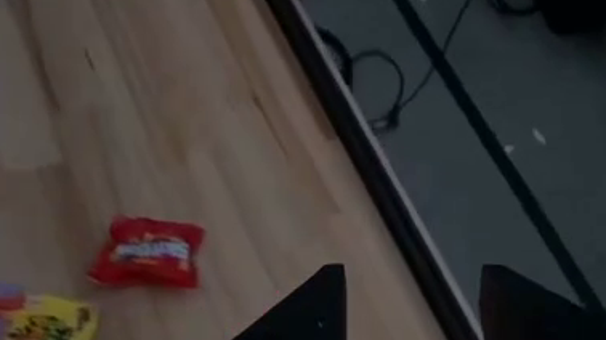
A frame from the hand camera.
Question: How wide must the gripper open to fit around the red candy packet @ (146,257)? Answer in inches.
Answer: ~2.8 in

Question: distance camera the red candy packet @ (146,257)
Answer in inches.
Answer: ~16.2 in

